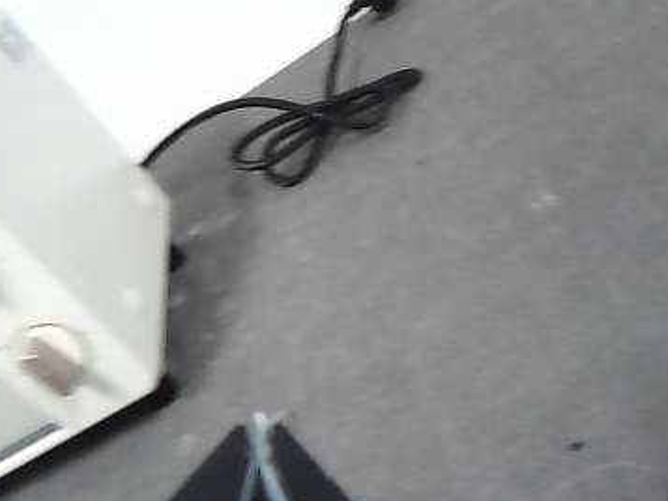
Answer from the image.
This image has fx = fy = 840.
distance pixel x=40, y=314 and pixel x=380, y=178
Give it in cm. approx 23.3 centimetres
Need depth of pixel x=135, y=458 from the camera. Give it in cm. 45.4 centimetres, roughly.
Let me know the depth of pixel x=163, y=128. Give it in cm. Maybe 79.9 centimetres.
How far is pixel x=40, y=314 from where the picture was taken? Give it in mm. 406 millimetres or so.
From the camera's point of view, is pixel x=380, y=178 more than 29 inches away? No
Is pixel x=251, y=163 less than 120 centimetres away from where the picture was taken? Yes
